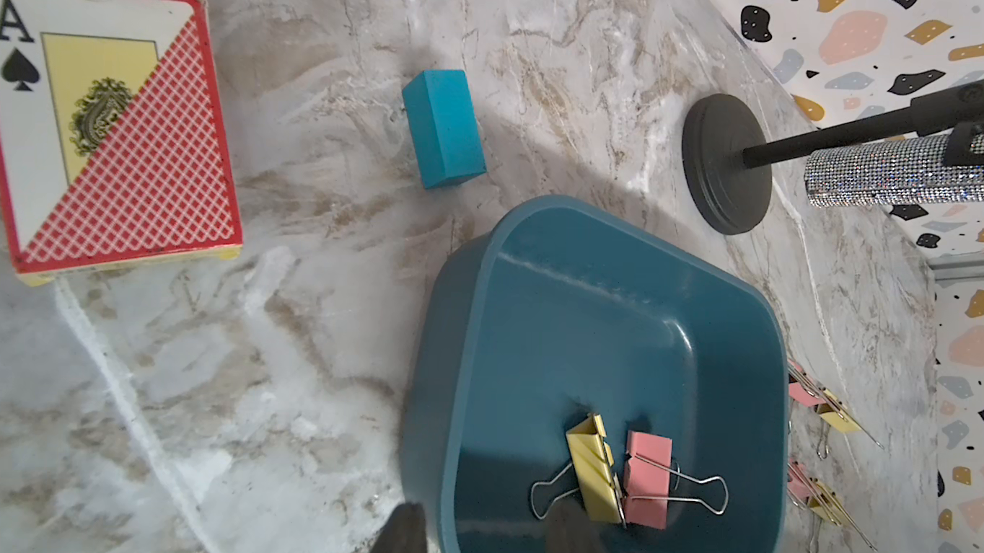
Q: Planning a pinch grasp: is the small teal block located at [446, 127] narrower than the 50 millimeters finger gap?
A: yes
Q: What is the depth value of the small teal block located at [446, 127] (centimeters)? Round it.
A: 24 centimeters from the camera.
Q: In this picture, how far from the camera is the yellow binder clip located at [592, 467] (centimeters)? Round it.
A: I'd estimate 27 centimeters.
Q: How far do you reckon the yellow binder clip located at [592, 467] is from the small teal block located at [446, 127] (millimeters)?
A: roughly 191 millimeters
